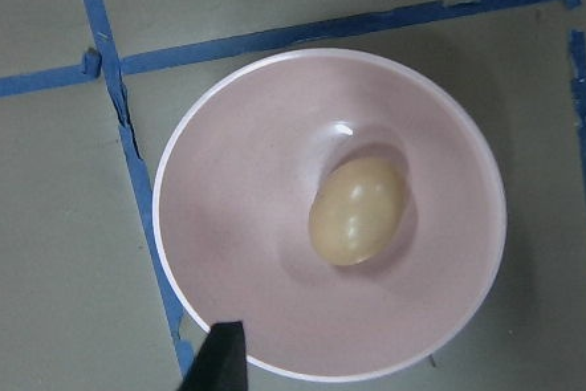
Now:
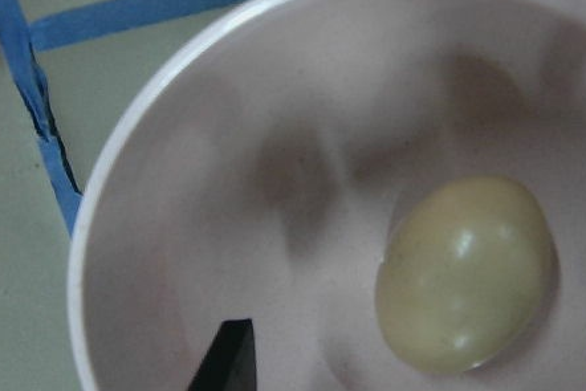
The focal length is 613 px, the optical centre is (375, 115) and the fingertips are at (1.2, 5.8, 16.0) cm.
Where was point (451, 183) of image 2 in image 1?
[351, 160]
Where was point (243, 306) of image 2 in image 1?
[235, 226]
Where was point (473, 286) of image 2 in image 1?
[360, 214]
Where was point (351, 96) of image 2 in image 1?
[301, 111]
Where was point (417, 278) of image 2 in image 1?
[330, 209]
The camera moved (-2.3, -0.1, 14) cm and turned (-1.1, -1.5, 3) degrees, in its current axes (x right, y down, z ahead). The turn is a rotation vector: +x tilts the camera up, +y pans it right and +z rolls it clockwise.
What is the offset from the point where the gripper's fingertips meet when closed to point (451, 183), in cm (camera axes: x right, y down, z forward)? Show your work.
Match in image 1: (351, 160)
Lens distortion: small
Without the rotation = (351, 160) rotated by (1.1, 1.5, -3) degrees = (369, 149)
Disparity in x = 369 - 451 = -82 px
Pixels from centre = 369 - 375 = -6 px
Depth = (focal length · move right - pixels from centre · move ahead) / disparity = (613 · (-2.3) - (-6) · 14) / (-82) = (-1409.9 - (-84)) / (-82) = -1325.9 / (-82) = 16.2 cm
Right of the camera = (x - centre x) · depth / focal length = (451 - 375) · 16.2 / 613 = 2.0 cm
Down from the camera = (y - centre y) · depth / focal length = (183 - 115) · 16.2 / 613 = 1.8 cm
From the fingertips = (right, down, depth) - fingertips = (2.0, 1.8, 16.2) - (1.2, 5.8, 16.0) = (0.8, -4.0, 0.2) cm
Between the fingers? no
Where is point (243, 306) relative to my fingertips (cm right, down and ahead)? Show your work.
Match in image 1: (235, 226)
Lens distortion: small
Without the rotation = (235, 226) rotated by (1.1, 1.5, -3) degrees = (258, 220)
Disparity in y = 220 - 306 = -86 px
Pixels from centre = 220 - 115 = 105 px
Depth = (focal length · move down - pixels from centre · move ahead) / disparity = (613 · (-0.1) - 105 · 14) / (-86) = (-61.3 - 1470) / (-86) = -1531.3 / (-86) = 17.8 cm
Right of the camera = (x - centre x) · depth / focal length = (243 - 375) · 17.8 / 613 = -3.8 cm
Down from the camera = (y - centre y) · depth / focal length = (306 - 115) · 17.8 / 613 = 5.5 cm
From the fingertips = (right, down, depth) - fingertips = (-3.8, 5.5, 17.8) - (1.2, 5.8, 16.0) = (-5.0, -0.3, 1.8) cm
Between the fingers? no
